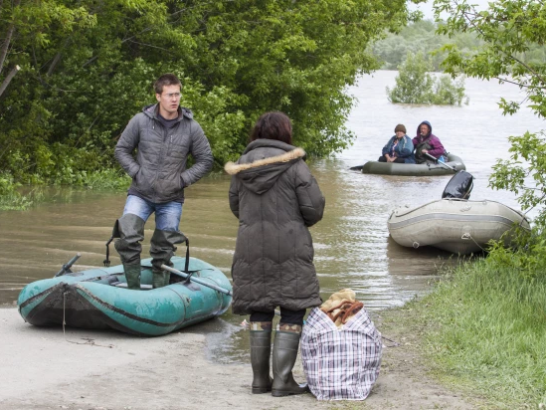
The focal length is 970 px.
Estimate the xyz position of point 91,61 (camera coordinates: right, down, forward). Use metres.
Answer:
(-3.65, -2.90, 19.50)

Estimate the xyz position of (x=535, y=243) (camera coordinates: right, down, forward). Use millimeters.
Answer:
(2693, 393, 9969)

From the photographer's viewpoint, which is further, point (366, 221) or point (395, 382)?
point (366, 221)

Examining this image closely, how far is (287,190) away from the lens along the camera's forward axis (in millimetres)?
6001

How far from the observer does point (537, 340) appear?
7.05m

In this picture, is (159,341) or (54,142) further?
(54,142)

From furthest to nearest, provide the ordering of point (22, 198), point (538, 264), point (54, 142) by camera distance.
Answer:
1. point (54, 142)
2. point (22, 198)
3. point (538, 264)

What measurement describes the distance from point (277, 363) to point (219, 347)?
1589 millimetres

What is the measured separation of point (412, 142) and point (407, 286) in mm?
13748

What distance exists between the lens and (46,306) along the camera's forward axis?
23.4 ft

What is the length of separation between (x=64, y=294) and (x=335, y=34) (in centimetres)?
1823

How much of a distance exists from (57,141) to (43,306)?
40.7ft

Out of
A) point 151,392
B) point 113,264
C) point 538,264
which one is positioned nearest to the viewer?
point 151,392

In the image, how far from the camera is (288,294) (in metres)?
5.93

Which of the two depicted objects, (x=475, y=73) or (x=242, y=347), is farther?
(x=475, y=73)

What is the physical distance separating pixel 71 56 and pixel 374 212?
266 inches

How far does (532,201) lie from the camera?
31.8 ft

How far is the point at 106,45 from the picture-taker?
19238 mm

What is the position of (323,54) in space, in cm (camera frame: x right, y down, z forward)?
(128, -381, 2456)

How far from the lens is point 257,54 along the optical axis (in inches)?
878

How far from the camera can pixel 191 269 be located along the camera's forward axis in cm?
867

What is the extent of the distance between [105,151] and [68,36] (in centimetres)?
243

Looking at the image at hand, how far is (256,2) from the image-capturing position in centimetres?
2228
